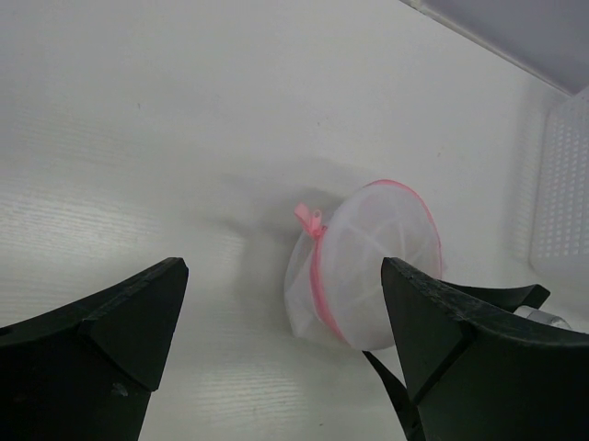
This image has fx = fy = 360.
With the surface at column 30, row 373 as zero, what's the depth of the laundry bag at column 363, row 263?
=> 227 mm
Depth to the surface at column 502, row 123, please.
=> 539 mm
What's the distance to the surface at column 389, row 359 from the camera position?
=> 413 mm
